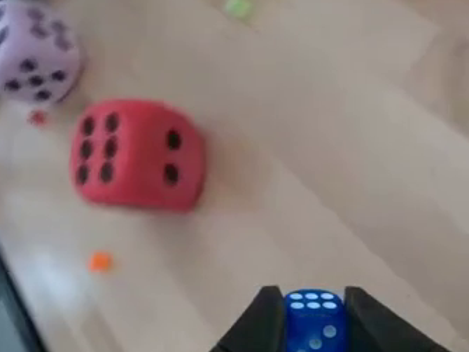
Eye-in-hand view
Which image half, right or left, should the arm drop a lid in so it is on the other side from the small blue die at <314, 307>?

left

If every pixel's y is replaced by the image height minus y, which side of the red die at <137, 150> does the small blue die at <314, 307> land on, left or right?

right

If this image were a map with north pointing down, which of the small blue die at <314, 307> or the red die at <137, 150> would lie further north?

the small blue die

